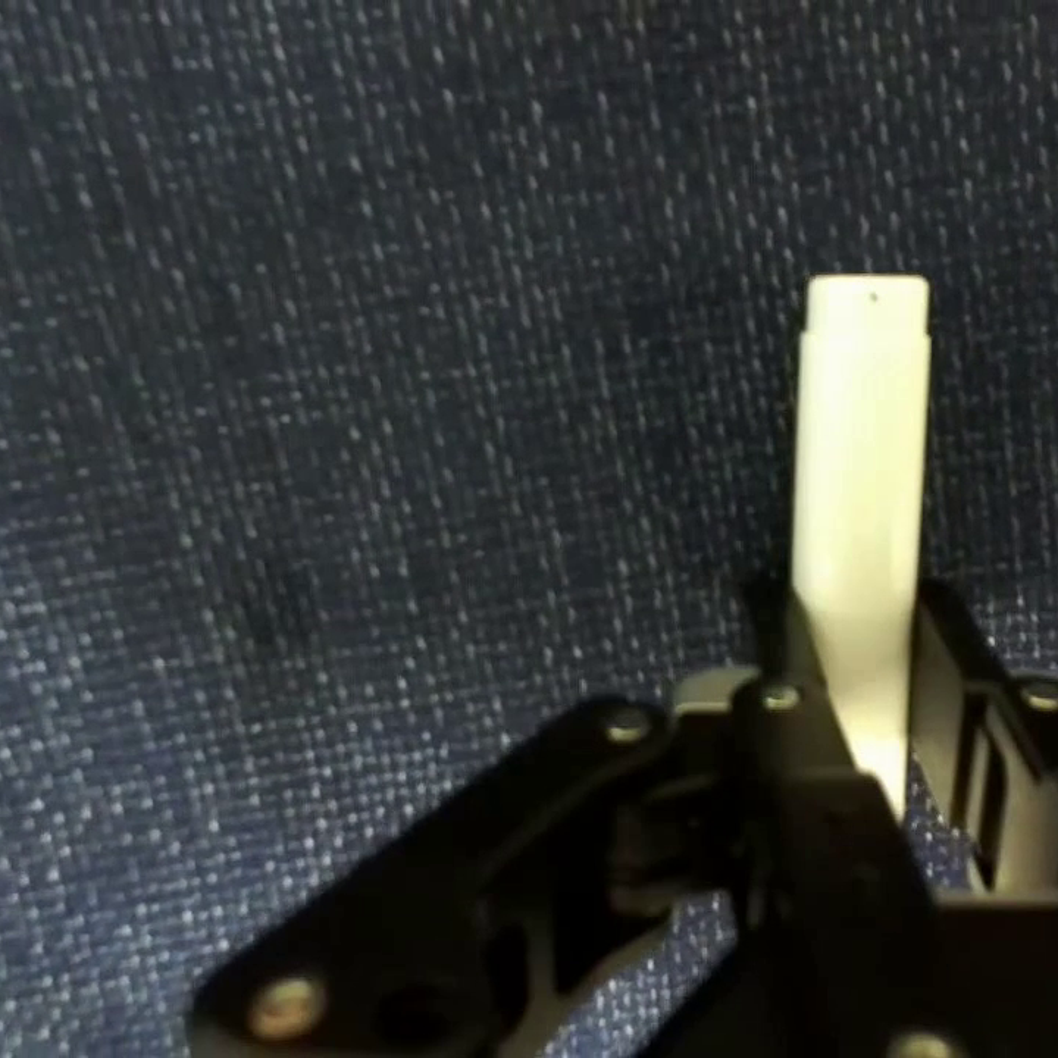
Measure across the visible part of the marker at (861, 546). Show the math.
Real size ≈ 1.8 cm
Edge pixels: (792, 543), (920, 549)
Size in the image = √((920 − 792)² + (549 − 543)²) = 128 px
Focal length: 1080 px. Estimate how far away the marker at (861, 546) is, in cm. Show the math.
Distance = focal length × real size ÷ size in the image = 1080 × 1.8 ÷ 128 = 15.2 cm
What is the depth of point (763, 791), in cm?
10.2
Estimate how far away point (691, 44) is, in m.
0.14
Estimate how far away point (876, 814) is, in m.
0.10
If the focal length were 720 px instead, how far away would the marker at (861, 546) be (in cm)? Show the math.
Distance = focal length × real size ÷ size in the image = 720 × 1.8 ÷ 128 = 10.1 cm
